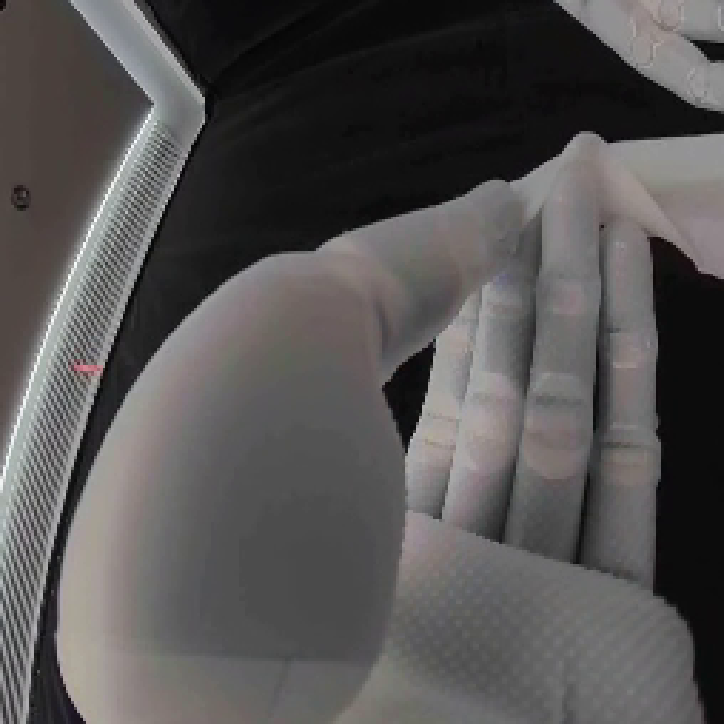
far object the surface at (514, 69) vs the surface at (235, 215): surface at (235, 215)
far object the surface at (195, 203) vs the surface at (240, 238): surface at (195, 203)
far object the surface at (263, 98) vs the surface at (337, 72): surface at (263, 98)
d(the surface at (235, 215), the surface at (195, 203)) (cm): 26.2
the surface at (106, 115) range from camera (cm): 105.6
